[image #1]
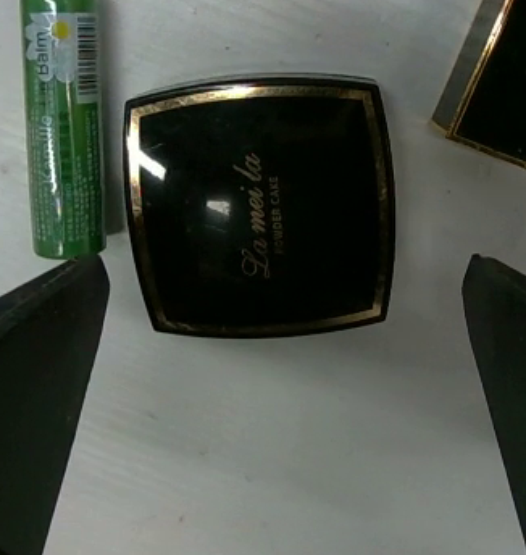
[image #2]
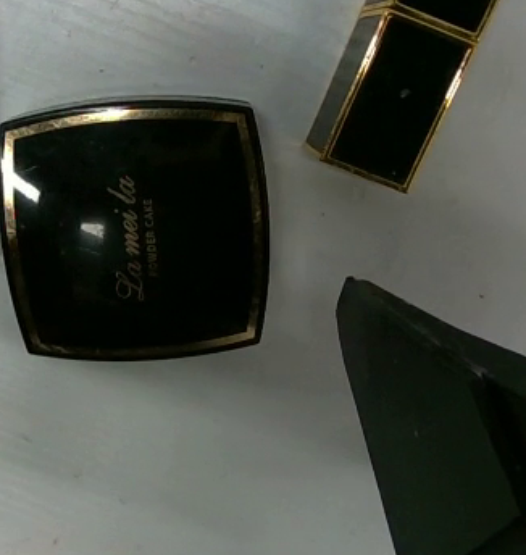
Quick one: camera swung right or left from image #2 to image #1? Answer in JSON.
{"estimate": "left"}
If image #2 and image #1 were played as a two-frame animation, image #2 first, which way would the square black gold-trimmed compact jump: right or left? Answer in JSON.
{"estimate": "right"}
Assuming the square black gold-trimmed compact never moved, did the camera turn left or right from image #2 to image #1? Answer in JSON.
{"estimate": "left"}
